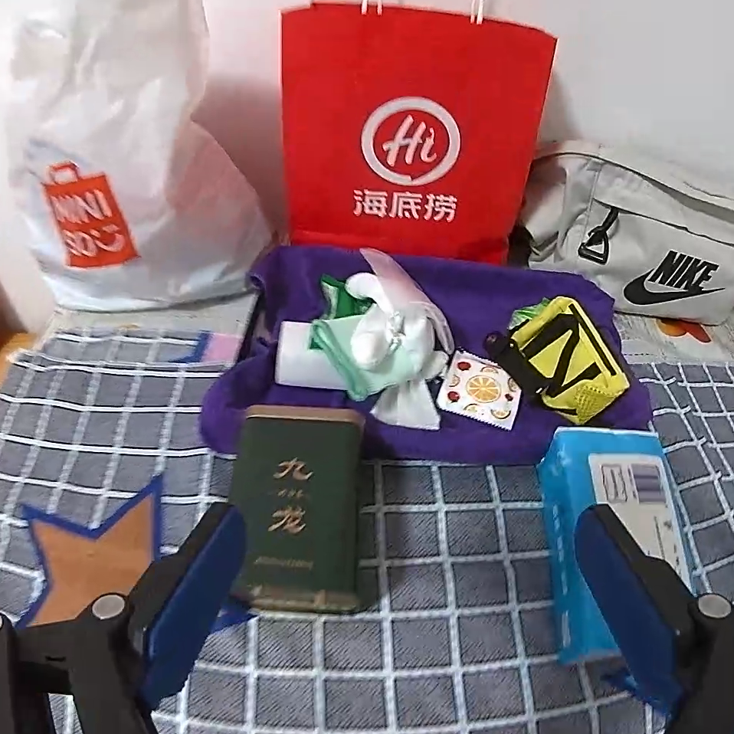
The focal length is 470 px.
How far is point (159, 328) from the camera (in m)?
0.403
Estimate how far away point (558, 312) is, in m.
0.390
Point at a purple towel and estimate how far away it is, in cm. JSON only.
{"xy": [480, 303], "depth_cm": 47.2}
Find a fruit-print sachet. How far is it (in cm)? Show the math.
Pixel: (484, 388)
Edges: (444, 378), (519, 403)
Span in the image = √((519 − 444)² + (403 − 378)²) = 79 px
Real span ≈ 6.6 cm
Depth = focal length × real span ÷ span in the image = 470 × 6.6 ÷ 79 = 39.3 cm
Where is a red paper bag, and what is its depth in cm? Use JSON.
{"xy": [411, 135], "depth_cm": 36.6}
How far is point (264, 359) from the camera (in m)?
0.359
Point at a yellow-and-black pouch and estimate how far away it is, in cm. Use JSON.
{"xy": [565, 357], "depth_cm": 38.7}
